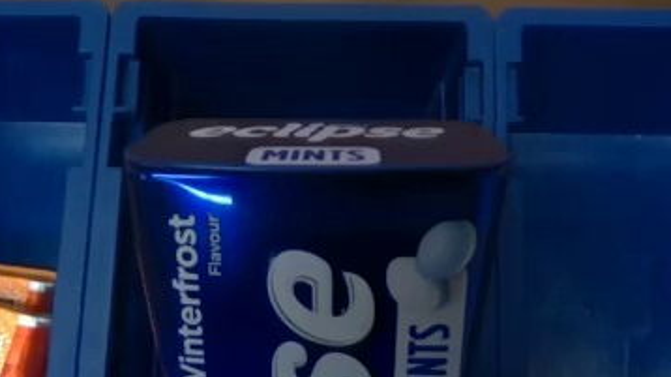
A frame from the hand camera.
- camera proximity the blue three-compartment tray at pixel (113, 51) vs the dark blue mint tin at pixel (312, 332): dark blue mint tin
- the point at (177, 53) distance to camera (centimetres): 17.8
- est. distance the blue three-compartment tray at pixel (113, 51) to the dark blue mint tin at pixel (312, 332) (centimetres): 12.3
